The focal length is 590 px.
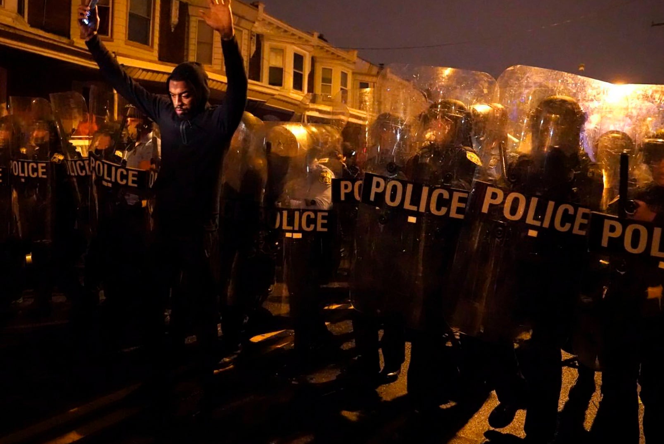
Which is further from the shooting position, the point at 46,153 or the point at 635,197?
the point at 46,153

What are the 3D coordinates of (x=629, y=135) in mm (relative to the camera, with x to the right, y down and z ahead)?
(1783, -518, 3570)

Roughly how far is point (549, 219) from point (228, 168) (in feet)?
8.95

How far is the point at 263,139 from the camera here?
193 inches

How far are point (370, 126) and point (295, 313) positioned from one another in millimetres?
1647

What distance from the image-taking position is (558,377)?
11.8ft

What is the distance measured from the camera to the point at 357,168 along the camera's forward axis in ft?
17.4

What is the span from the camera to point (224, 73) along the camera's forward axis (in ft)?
70.9

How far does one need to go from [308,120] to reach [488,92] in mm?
2593

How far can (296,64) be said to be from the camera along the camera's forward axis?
82.9 feet

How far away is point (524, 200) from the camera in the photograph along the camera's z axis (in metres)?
3.40

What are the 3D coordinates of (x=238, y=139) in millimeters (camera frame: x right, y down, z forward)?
(-809, -714, 5022)

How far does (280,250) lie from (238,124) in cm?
138

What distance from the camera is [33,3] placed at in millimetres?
15206

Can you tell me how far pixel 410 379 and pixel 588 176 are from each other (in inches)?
69.3

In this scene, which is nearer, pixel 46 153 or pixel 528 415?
pixel 528 415

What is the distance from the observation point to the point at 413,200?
381 cm

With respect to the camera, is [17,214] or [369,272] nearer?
[369,272]

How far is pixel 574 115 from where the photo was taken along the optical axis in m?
3.48

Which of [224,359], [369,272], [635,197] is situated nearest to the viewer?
[635,197]

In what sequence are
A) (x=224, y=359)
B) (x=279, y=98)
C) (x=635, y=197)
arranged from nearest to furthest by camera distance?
(x=635, y=197), (x=224, y=359), (x=279, y=98)

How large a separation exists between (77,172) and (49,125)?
58 centimetres

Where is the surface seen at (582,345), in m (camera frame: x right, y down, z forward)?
(1.47, 0.72, 3.49)
